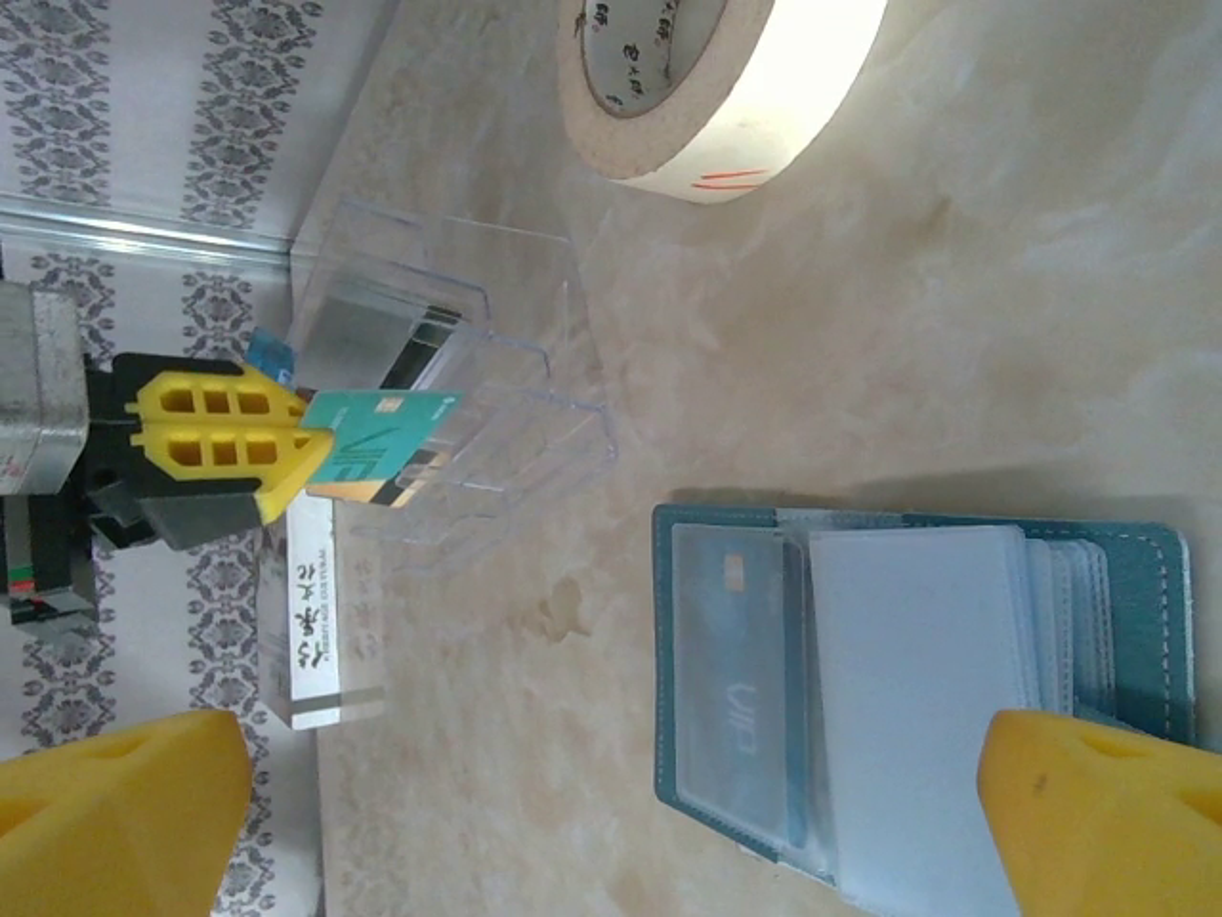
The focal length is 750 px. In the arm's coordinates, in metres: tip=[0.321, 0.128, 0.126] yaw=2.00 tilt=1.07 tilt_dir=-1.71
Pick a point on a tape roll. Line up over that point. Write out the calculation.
Tape roll: at (793, 86)
Where the gripper would land: (1042, 653)
Offset right in the image ≈ -0.054 m
Offset up in the image ≈ 0.138 m
Image right, in the arm's axes = (cos(yaw), sin(yaw)) = (cos(2.00), sin(2.00)) = (-0.416, 0.909)
Image up, in the arm's axes = (-sin(yaw), cos(yaw)) = (-0.909, -0.416)
Move = offset right * image right + offset up * image up = -0.054 * (-0.416, 0.909) + 0.138 * (-0.909, -0.416) = (-0.103, -0.106) m
Goal = tip + move = (0.321, 0.128) + (-0.103, -0.106) = (0.218, 0.022) m
Length of the move = sqrt((-0.103)^2 + (-0.106)^2) = 0.148 m
Already lined up (within 0.02 m)? 0.148 >= 0.02, so no
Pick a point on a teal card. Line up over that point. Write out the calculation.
Teal card: at (384, 436)
Where the gripper would land: (1042, 653)
Offset right in the image ≈ -0.216 m
Offset up in the image ≈ 0.056 m
Image right, in the arm's axes = (cos(yaw), sin(yaw)) = (cos(2.00), sin(2.00)) = (-0.416, 0.909)
Image up, in the arm's axes = (-sin(yaw), cos(yaw)) = (-0.909, -0.416)
Move = offset right * image right + offset up * image up = -0.216 * (-0.416, 0.909) + 0.056 * (-0.909, -0.416) = (0.039, -0.220) m
Goal = tip + move = (0.321, 0.128) + (0.039, -0.220) = (0.360, -0.092) m
Length of the move = sqrt(0.039^2 + (-0.220)^2) = 0.223 m
Already lined up (within 0.02 m)? 0.223 >= 0.02, so no
